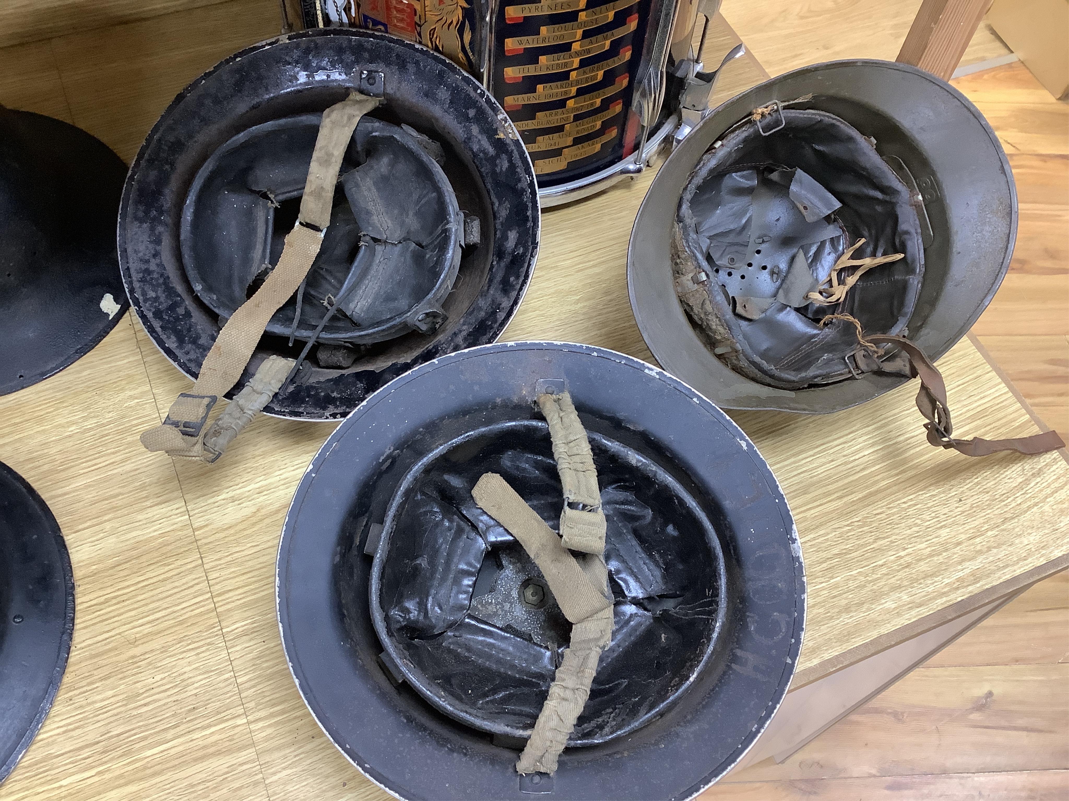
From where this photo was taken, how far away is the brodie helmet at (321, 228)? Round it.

The camera is 80 centimeters from the brodie helmet at (321, 228).

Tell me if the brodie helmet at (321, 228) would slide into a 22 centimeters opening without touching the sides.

no

